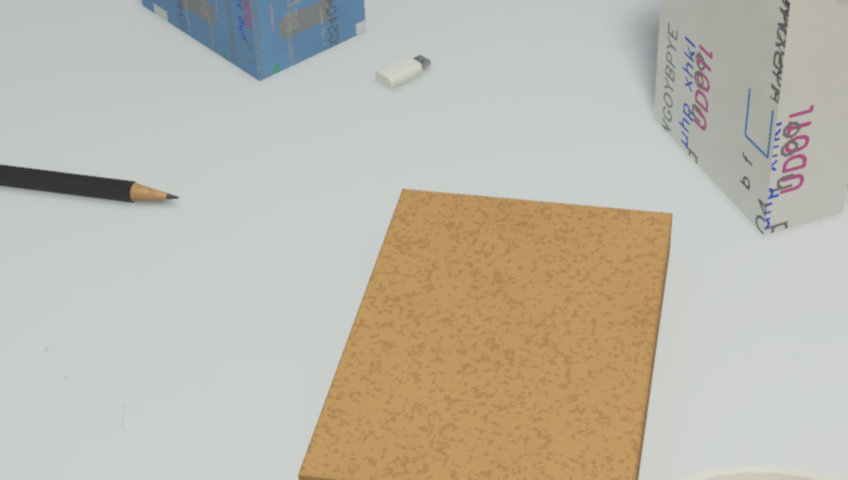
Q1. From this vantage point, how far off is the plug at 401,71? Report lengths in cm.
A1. 70.9 cm

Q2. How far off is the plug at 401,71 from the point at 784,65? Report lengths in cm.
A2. 19.8 cm

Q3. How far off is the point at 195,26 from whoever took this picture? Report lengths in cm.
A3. 74.3 cm

